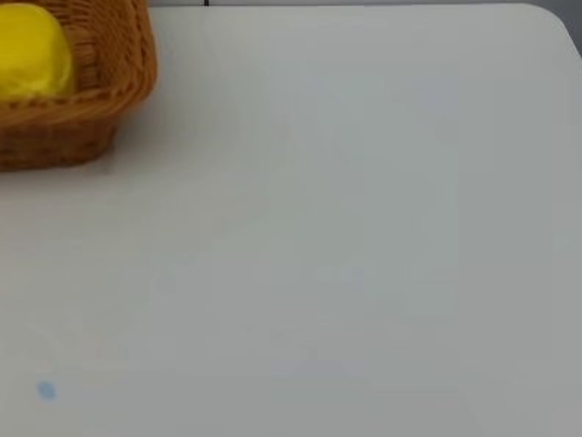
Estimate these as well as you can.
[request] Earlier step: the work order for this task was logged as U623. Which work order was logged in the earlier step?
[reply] U623
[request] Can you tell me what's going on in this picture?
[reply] A mostly bare white table is seen from above, with a brown wicker basket holding something bright yellow at the top left and a small bluish spot near the bottom left.
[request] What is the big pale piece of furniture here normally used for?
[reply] putting things on
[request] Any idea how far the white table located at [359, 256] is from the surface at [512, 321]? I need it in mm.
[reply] 92mm.
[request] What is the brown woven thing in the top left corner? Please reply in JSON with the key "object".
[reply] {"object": "wicker basket"}
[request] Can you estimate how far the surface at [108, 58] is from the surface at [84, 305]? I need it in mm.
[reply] 194mm.
